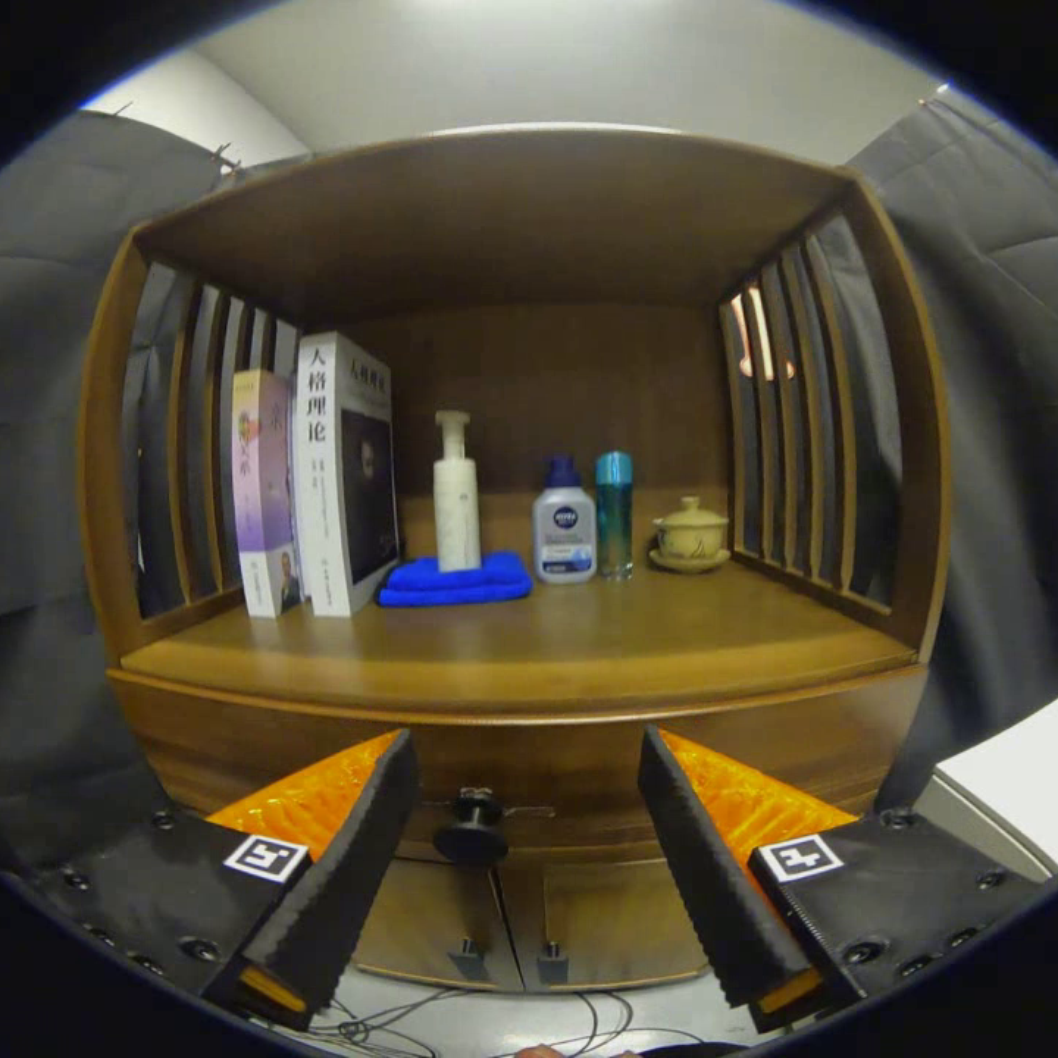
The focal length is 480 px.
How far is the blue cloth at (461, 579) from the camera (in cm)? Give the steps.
Physical size ≈ 12.2 cm
Opposite edges: (386, 585), (526, 574)
Apparent size = √((526 - 386)² + (585 - 574)²) = 140 px
Depth = focal length · physical size / apparent size = 480 · 12.2 / 140 = 41.8 cm
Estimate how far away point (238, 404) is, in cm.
32.8
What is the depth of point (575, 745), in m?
0.217
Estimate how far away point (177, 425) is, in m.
0.300
